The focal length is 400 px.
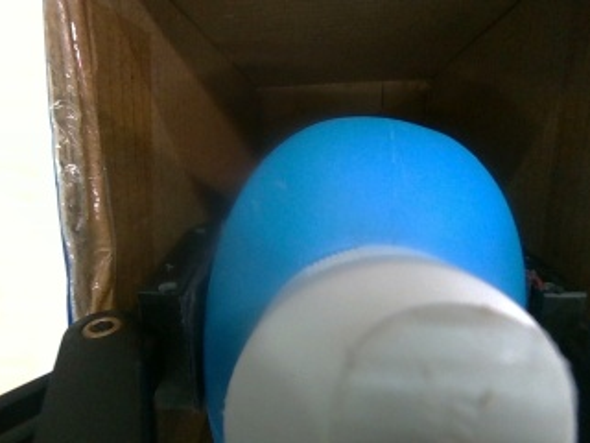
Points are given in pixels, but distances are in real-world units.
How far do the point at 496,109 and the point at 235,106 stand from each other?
99 millimetres

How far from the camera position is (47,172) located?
0.261 metres

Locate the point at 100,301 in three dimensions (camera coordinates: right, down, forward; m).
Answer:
(-0.033, 0.013, 0.067)

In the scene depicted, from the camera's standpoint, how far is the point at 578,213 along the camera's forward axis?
0.079 metres

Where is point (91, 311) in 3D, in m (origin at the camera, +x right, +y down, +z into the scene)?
(-0.034, 0.015, 0.067)

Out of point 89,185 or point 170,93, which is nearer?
point 89,185

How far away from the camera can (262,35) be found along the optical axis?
131 mm

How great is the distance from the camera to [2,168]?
10.38 inches

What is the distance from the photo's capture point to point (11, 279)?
272 mm

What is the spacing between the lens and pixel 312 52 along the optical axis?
152 mm

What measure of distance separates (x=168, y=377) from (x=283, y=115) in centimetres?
17.6

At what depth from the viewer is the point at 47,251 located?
268 millimetres

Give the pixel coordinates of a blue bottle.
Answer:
(371, 194)

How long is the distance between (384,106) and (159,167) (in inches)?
6.19

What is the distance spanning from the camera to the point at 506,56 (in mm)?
105

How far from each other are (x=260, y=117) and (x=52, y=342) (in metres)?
0.211

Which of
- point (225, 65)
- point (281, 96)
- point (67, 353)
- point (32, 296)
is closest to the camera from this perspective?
point (67, 353)

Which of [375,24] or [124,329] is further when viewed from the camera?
[375,24]
